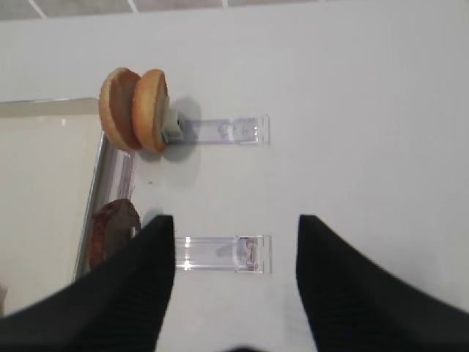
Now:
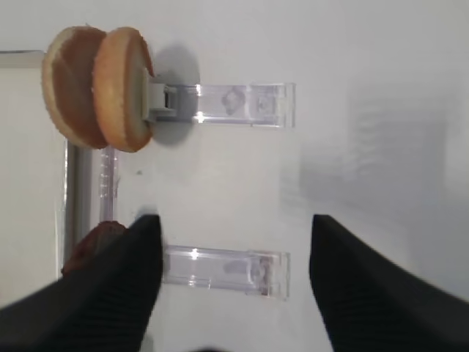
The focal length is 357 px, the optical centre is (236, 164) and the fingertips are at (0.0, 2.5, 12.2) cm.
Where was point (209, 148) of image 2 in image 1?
[206, 161]
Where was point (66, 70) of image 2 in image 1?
[118, 88]
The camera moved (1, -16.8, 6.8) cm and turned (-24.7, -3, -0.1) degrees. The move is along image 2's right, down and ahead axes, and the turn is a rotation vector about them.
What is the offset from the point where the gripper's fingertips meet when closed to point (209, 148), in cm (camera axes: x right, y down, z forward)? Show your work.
Match in image 1: (206, 161)
Lens distortion: small
Corrected for the turn = (206, 161) rotated by (24.7, 3, 0.1) degrees = (223, -4)
Parallax in y = -4 - 148 = -152 px
Pixels from centre = -4 - 164 = -168 px
Depth = (focal length × move down - pixels from centre × move ahead) / parallax = (357 × (-16.8) - (-168) × 6.8) / (-152) = (-5997.6 - (-1142.4)) / (-152) = -4855.2 / (-152) = 31.9 cm
Right of the camera = (x - centre x) × depth / focal length = (209 - 236) × 31.9 / 357 = -2.4 cm
Down from the camera = (y - centre y) × depth / focal length = (148 - 164) × 31.9 / 357 = -1.4 cm
Offset = (right, down, depth) - fingertips = (-2.4, -1.4, 31.9) - (0.0, 2.5, 12.2) = (-2.4, -3.9, 19.7) cm
Would the fingertips close on that exact spot? no
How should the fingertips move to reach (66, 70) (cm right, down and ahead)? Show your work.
Match in image 1: (118, 88)
Lens distortion: small
Corrected for the turn = (118, 88) rotated by (24.7, 3, 0.1) degrees = (116, -99)
Parallax in y = -99 - 70 = -169 px
Pixels from centre = -99 - 164 = -263 px
Depth = (focal length × move down - pixels from centre × move ahead) / parallax = (357 × (-16.8) - (-263) × 6.8) / (-169) = (-5997.6 - (-1788.4)) / (-169) = -4209.2 / (-169) = 24.9 cm
Right of the camera = (x - centre x) × depth / focal length = (66 - 236) × 24.9 / 357 = -11.9 cm
Down from the camera = (y - centre y) × depth / focal length = (70 - 164) × 24.9 / 357 = -6.6 cm
Offset = (right, down, depth) - fingertips = (-11.9, -6.6, 24.9) - (0.0, 2.5, 12.2) = (-11.9, -9.1, 12.7) cm
Would the fingertips close on that exact spot? no
